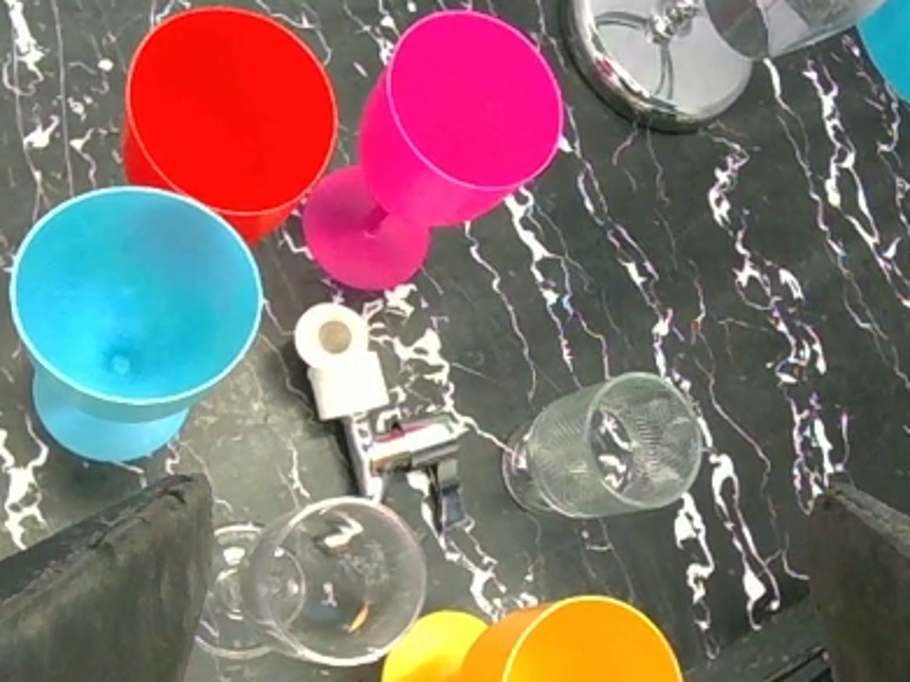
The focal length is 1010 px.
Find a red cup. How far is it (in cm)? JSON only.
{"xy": [229, 136], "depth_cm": 44.7}
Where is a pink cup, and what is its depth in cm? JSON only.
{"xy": [461, 115], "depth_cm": 49.5}
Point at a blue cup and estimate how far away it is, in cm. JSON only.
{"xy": [138, 301], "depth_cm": 42.9}
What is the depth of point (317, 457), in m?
0.540
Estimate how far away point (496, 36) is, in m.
0.454
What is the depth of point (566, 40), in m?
0.669
